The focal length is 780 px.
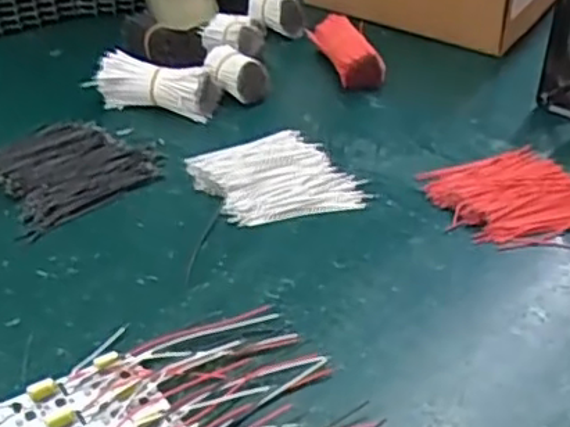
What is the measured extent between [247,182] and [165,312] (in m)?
0.124

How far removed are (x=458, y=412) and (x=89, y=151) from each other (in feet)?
1.045

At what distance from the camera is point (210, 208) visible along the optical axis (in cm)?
51.7

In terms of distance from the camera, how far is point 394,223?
1.668 feet

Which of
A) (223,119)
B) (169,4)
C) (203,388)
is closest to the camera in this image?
(203,388)

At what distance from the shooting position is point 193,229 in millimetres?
500

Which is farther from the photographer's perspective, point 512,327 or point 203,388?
point 512,327

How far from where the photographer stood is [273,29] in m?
0.729

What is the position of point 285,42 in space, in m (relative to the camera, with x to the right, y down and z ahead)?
(0.000, -0.156, 0.726)

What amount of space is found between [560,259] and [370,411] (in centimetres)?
17.7

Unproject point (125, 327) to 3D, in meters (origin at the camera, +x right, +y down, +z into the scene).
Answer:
(-0.086, 0.062, 0.421)

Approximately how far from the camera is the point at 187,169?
551 mm

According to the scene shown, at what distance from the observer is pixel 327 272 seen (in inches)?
18.42

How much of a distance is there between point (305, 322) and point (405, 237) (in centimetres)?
10.5

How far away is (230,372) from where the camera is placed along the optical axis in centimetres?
39.6

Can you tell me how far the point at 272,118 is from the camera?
627mm

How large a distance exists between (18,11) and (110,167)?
0.262 meters

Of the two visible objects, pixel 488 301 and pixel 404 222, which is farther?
pixel 404 222

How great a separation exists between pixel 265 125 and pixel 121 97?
11.4 centimetres

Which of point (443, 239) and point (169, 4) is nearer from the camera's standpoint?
point (443, 239)

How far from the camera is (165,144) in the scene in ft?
1.893

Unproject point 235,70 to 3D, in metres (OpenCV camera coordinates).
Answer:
(-0.039, -0.112, 0.624)

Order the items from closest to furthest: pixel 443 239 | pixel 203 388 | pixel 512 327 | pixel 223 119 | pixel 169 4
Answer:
pixel 203 388
pixel 512 327
pixel 443 239
pixel 223 119
pixel 169 4
